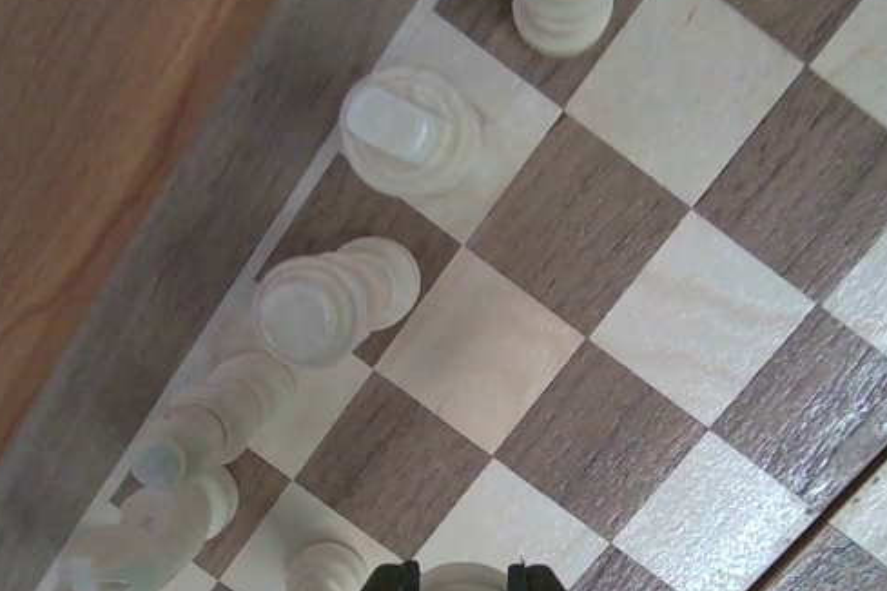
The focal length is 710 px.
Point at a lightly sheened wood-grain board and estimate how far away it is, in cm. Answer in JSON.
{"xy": [332, 22], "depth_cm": 13.0}
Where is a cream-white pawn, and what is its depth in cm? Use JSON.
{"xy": [320, 305], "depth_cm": 9.2}
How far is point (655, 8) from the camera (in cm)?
12.4
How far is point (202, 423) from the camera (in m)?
0.112
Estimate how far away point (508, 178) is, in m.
0.132
